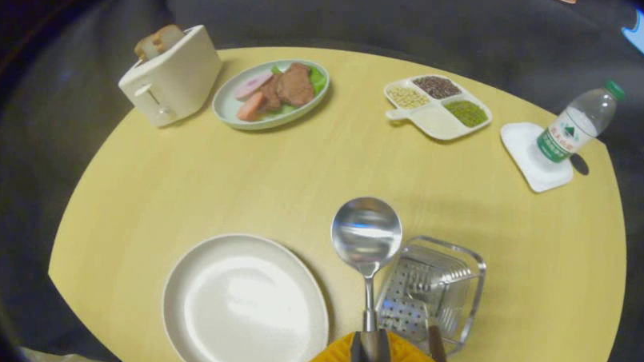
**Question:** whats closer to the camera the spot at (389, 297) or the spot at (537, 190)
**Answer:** spot at (389, 297)

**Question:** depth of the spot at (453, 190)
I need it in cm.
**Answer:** 32.8

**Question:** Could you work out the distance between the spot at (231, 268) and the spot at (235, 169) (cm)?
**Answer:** 17.2

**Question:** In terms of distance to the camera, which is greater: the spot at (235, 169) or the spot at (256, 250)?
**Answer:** spot at (235, 169)

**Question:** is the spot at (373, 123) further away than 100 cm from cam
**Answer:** no

